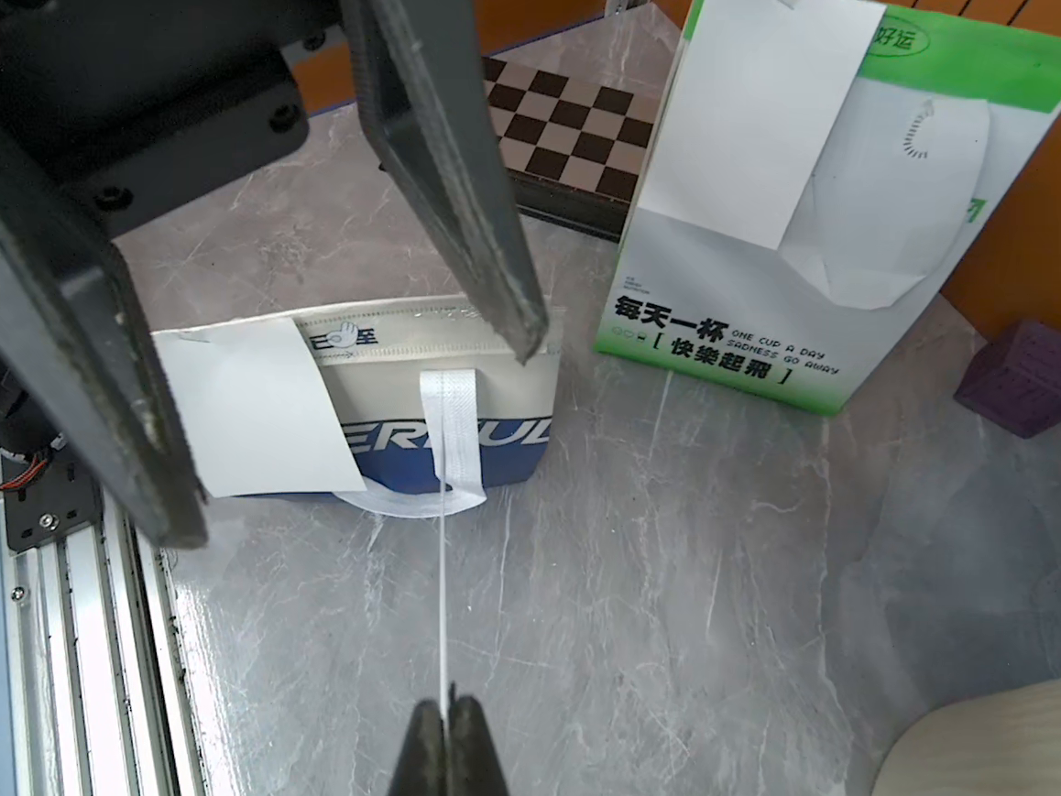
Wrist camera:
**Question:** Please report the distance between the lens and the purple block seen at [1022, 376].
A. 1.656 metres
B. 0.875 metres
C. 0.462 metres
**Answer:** C. 0.462 metres

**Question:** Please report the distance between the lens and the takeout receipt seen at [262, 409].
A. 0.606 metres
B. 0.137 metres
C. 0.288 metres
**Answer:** C. 0.288 metres

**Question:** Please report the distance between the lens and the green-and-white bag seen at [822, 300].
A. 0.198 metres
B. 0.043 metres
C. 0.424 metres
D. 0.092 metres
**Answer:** C. 0.424 metres

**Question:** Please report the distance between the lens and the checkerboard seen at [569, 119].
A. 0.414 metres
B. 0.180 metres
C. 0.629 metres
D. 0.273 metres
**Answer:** C. 0.629 metres

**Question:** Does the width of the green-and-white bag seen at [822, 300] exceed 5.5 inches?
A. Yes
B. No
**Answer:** A. Yes

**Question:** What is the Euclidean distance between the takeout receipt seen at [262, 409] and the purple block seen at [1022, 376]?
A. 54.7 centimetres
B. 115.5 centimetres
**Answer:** A. 54.7 centimetres

